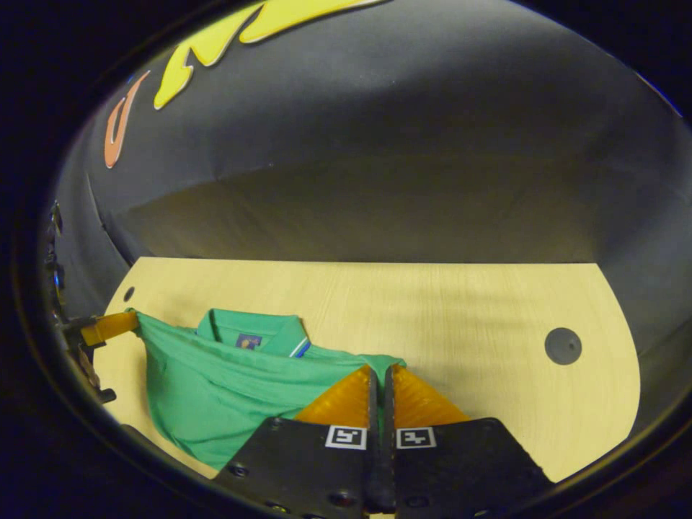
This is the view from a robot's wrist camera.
is the camera less than 0.1 m away from point (527, 217)
Format: JSON
=> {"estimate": false}
Work out how far point (401, 95) is from point (485, 228). Answer in m. No need to be exact. Format: JSON
=> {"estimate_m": 0.17}
How much distance separates the camera from point (435, 399)? Answer in m. No need to be exact. Format: JSON
=> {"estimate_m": 0.08}
If you measured straight from point (527, 217) to point (530, 203) with a ruler, what would you get? Answer in m. No need to be exact. Format: JSON
=> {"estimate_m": 0.02}
Is point (474, 408) nearer to the camera than point (530, 203), or the other way round? Format: JSON
=> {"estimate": "point (474, 408)"}
From the camera's point of view, is point (485, 228) or point (401, 95) farther away? Format: JSON
=> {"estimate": "point (485, 228)"}
how about point (363, 286), is it farther than 0.4 m from the camera
Format: JSON
=> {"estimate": false}
